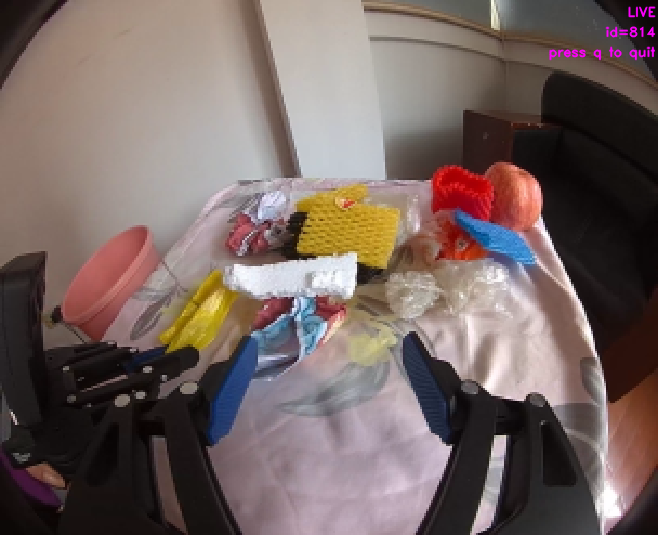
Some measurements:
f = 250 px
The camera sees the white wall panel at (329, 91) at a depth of 54 cm.
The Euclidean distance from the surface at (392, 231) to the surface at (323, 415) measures 15 cm.
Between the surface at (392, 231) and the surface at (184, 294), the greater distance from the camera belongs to the surface at (184, 294).
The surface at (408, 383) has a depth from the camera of 15 cm.
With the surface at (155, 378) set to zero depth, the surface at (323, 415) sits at 3 cm.
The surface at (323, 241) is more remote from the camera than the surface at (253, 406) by 5 cm.
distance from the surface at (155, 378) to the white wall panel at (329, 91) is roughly 69 cm
